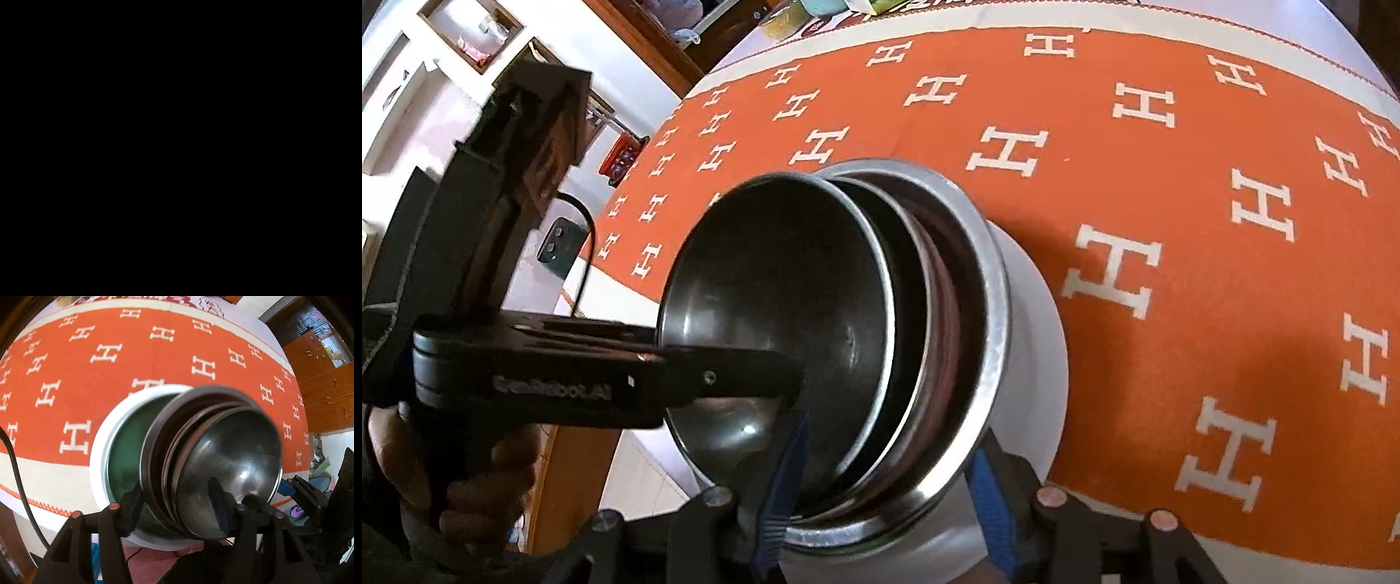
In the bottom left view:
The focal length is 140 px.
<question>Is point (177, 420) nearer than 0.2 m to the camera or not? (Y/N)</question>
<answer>Y</answer>
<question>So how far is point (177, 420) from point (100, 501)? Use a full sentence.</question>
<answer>A straight line from point (177, 420) to point (100, 501) would be 120 mm long.</answer>
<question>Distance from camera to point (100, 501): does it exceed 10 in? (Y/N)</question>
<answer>N</answer>
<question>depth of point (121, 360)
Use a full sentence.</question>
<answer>From the lens, point (121, 360) is about 166 mm away.</answer>
